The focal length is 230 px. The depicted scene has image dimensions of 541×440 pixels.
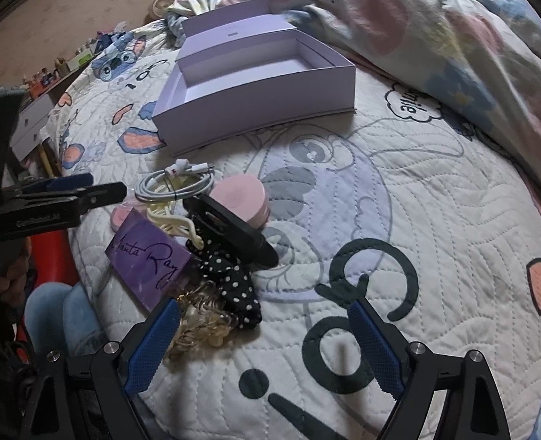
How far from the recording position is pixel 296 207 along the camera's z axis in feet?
0.617

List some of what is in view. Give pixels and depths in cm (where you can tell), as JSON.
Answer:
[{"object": "purple card", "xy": [149, 259], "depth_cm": 14.9}, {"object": "pink round case", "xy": [243, 199], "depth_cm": 17.9}, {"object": "black hair clip", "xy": [232, 225], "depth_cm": 14.9}, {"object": "lilac box", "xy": [254, 101], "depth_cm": 21.5}, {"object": "gold curled ornament", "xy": [198, 327], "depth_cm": 11.5}, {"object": "white cable", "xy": [175, 184]}]

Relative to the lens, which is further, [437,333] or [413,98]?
[413,98]

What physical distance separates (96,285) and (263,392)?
17.6cm

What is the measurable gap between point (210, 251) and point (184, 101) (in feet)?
0.946

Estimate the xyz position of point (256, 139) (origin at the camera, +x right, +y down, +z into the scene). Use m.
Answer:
(-0.014, -0.085, 0.237)

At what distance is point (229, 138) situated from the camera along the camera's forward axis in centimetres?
24.6

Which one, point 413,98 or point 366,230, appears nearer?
point 366,230

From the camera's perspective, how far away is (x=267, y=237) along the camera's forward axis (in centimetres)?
17.6

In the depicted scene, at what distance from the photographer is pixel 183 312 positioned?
12.6 centimetres

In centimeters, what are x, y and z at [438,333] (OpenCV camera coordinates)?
(11.8, 7.6, 11.6)

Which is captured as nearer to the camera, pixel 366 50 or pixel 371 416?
pixel 371 416

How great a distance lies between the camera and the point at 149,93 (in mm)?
380

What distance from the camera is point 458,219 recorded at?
159mm

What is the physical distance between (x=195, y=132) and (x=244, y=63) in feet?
0.753

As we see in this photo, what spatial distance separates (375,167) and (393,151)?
0.115 feet

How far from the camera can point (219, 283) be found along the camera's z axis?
0.456 feet

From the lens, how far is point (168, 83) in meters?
0.268
